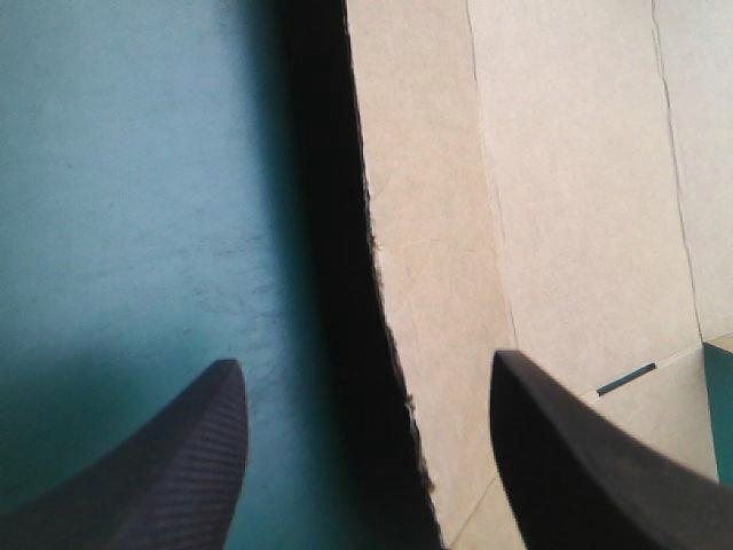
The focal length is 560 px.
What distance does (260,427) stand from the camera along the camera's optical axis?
17.9 cm

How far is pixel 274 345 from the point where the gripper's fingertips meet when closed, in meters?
0.071

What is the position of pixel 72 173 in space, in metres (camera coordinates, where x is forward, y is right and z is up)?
(0.151, -0.076, 0.019)

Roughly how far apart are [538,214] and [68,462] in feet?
0.717

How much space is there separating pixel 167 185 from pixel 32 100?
39 millimetres

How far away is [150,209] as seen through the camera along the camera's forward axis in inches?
6.40

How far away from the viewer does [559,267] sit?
11.19 inches

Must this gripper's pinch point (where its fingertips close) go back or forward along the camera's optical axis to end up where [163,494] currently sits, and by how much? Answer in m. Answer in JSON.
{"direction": "back", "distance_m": 0.045}

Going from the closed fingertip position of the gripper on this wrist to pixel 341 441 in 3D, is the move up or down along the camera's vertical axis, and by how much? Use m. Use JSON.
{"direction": "down", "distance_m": 0.036}

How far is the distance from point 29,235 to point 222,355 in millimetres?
62

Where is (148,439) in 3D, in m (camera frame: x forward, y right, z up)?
(0.086, -0.032, -0.029)

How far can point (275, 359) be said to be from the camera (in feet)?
0.604

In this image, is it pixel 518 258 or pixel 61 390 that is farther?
pixel 518 258

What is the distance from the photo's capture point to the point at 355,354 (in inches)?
7.95

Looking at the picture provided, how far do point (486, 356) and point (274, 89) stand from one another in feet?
0.442

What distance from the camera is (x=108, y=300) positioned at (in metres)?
0.154

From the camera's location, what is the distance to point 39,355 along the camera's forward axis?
14.3 cm

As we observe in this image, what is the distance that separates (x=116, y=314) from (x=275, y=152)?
0.071 metres

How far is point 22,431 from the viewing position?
14.0cm

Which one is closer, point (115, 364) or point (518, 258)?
point (115, 364)

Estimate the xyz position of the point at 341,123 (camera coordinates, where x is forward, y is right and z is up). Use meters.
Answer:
(0.202, -0.007, 0.044)

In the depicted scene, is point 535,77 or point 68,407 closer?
point 68,407

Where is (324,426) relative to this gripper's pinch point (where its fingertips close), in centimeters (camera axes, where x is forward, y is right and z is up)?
(7.3, -1.4, -3.0)

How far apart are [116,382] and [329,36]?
13.3cm

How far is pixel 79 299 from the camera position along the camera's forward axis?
0.493 ft
